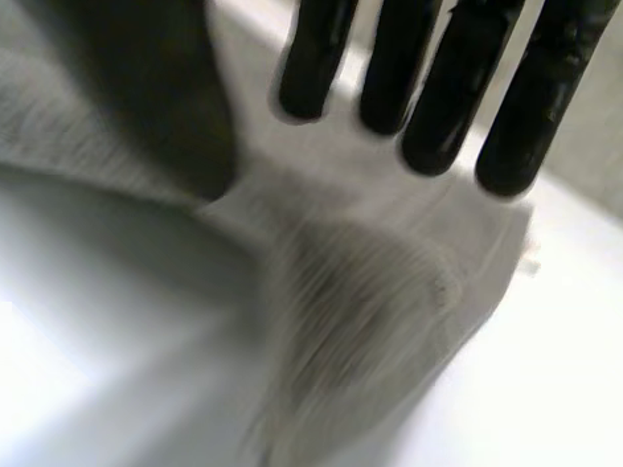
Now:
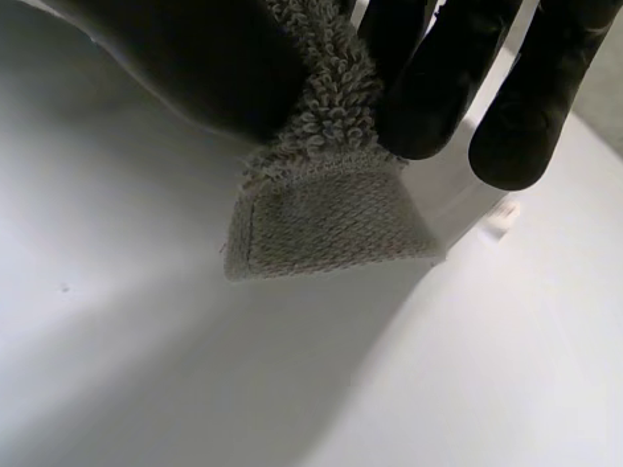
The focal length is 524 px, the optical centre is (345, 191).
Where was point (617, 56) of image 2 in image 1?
[580, 114]
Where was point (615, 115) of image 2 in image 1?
[591, 172]
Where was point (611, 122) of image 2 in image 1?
[588, 179]
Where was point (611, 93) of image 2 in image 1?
[582, 151]
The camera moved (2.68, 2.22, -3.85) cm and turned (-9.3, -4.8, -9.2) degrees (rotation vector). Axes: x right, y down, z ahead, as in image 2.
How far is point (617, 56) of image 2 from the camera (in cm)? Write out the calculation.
Match in image 1: (580, 114)
Lens distortion: small
Corrected for the turn = (580, 114) rotated by (9.3, 4.8, 9.2) degrees = (661, 65)
Disparity in x = 661 - 617 = 44 px
Pixels from centre = 661 - 345 = 316 px
Depth = (focal length * move right - pixels from centre * move ahead) / disparity = (524 * 2.68 - 316 * (-3.85)) / 44 = (1404.32 - (-1216.6)) / 44 = 2620.92 / 44 = 59.6 cm
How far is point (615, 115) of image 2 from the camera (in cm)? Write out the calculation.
Match in image 1: (591, 172)
Lens distortion: small
Corrected for the turn = (591, 172) rotated by (9.3, 4.8, 9.2) degrees = (657, 129)
Disparity in x = 657 - 615 = 42 px
Pixels from centre = 657 - 345 = 312 px
Depth = (focal length * move right - pixels from centre * move ahead) / disparity = (524 * 2.68 - 312 * (-3.85)) / 42 = (1404.32 - (-1201.2)) / 42 = 2605.52 / 42 = 62.0 cm
